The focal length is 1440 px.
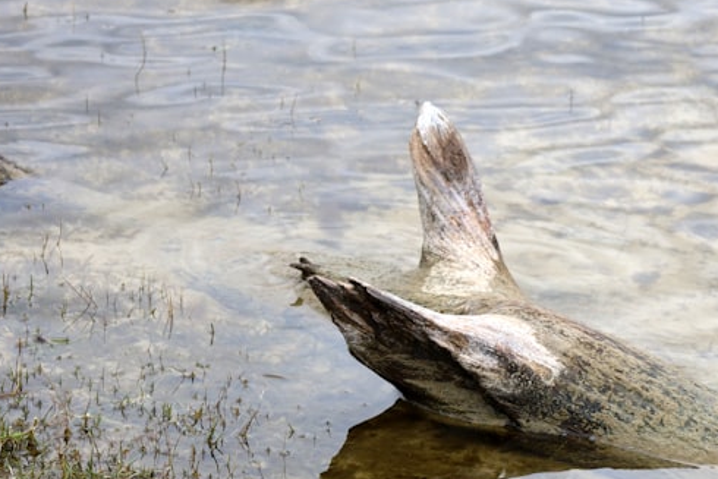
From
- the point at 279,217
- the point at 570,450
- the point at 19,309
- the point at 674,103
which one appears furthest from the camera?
the point at 674,103

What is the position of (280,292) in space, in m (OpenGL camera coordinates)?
(-0.41, -0.28, -7.68)

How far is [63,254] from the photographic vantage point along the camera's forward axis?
8044 mm

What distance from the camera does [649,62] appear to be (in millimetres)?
10958

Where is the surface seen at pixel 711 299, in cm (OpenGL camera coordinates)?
(190, -33, -766)

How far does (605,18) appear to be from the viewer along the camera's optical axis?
1188 cm

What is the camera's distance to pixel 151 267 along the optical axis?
7.90 m

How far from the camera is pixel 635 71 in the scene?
10.8m

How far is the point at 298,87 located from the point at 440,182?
3.57 metres

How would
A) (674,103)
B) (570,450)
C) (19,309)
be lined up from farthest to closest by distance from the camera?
(674,103)
(19,309)
(570,450)

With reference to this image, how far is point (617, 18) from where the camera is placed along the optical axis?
1185 centimetres

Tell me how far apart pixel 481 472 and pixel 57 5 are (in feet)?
25.0

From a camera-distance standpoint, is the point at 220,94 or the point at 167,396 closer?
the point at 167,396

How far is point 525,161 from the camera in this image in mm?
9422

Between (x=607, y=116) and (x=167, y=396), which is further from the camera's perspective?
(x=607, y=116)

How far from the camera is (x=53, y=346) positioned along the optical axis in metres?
6.90

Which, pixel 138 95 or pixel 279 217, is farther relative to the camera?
pixel 138 95

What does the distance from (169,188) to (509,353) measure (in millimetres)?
3571

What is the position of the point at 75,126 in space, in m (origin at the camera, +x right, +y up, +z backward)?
(-1.93, 0.78, -10.05)

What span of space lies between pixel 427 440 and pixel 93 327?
185 centimetres

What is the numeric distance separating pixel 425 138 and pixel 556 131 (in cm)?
278

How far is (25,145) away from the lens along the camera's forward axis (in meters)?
9.75

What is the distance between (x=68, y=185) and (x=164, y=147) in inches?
33.2
